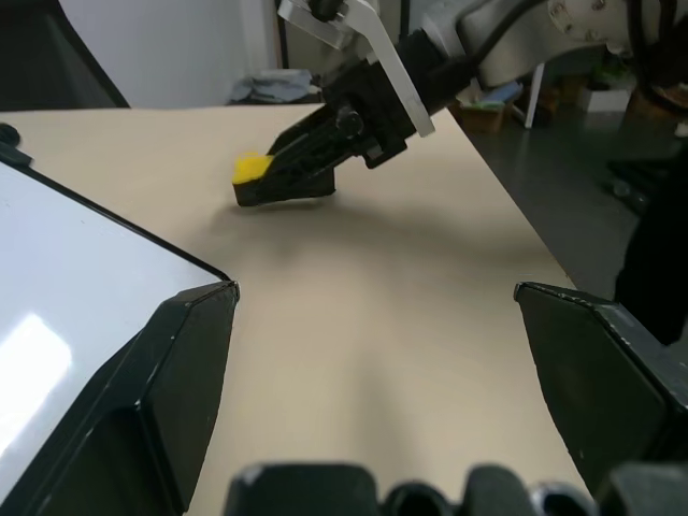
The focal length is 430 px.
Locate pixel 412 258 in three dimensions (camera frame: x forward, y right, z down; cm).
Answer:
(25.8, 4.2, -0.1)

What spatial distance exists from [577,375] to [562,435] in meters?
0.014

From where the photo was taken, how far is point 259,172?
0.280 m

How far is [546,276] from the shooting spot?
23.9 centimetres

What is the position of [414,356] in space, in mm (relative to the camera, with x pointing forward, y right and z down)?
(194, 33, 44)

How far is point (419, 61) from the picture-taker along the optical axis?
23.9cm

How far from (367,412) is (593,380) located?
0.112m

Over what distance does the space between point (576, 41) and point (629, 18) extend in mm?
25

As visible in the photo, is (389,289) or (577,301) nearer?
(577,301)

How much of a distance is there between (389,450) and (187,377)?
0.362 ft

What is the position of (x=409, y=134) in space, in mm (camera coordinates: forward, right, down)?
(255, 40, -75)

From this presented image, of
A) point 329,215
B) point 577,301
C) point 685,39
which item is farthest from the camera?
point 329,215

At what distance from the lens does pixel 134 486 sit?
60 mm

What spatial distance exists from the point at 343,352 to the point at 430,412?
1.92 inches

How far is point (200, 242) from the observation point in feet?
0.918

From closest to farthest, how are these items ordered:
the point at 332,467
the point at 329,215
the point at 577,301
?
1. the point at 332,467
2. the point at 577,301
3. the point at 329,215

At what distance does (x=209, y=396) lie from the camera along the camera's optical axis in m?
0.079

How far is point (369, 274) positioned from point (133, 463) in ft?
0.634

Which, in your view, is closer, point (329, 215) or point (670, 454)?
point (670, 454)

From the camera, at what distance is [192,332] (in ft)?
0.239

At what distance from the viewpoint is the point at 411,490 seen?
0.056 m

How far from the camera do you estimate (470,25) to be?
0.772 ft
